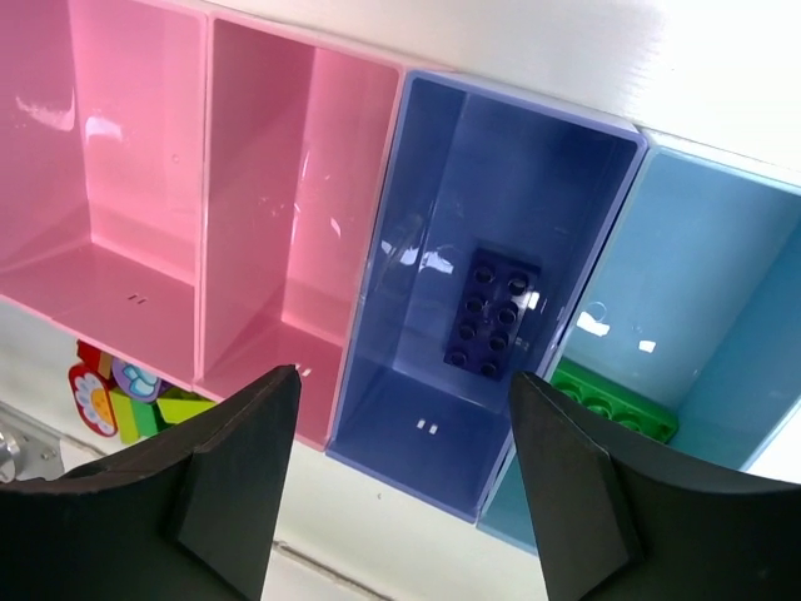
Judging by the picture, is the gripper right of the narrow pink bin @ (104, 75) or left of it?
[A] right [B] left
[A] right

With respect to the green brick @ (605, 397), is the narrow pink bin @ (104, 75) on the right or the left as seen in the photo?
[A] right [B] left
[B] left

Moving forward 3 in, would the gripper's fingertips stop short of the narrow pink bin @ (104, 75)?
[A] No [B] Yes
[B] Yes

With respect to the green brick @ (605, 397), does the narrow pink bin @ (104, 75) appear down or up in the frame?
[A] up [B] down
[A] up

